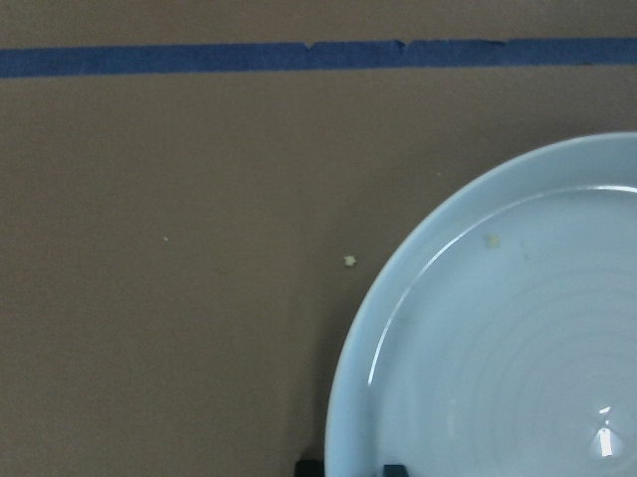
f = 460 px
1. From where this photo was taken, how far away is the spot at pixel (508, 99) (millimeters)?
157 mm
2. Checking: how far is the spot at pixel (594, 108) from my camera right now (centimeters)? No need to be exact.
16 cm
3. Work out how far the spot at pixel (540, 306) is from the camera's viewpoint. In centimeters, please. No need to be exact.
15 cm
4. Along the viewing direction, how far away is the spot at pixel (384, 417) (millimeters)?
142 mm
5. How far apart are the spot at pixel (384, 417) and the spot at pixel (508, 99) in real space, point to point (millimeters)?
112 mm
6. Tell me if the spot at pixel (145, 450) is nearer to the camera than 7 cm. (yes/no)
No
